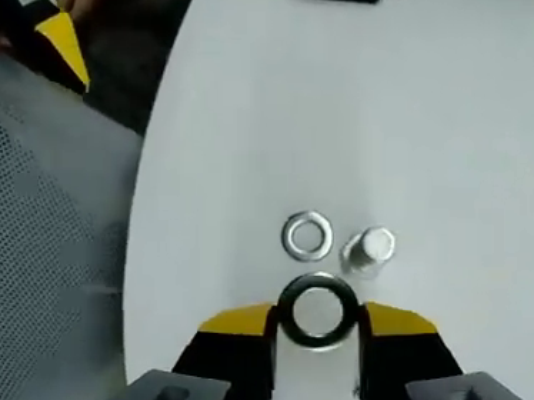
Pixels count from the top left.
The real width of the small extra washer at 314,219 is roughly 1.4 in.
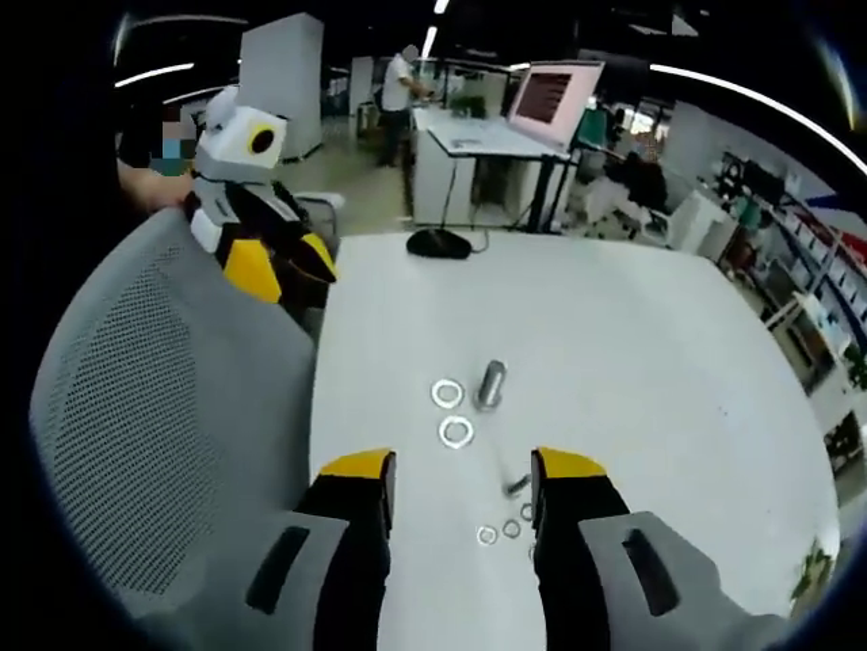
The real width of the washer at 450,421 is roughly 1.3 in.
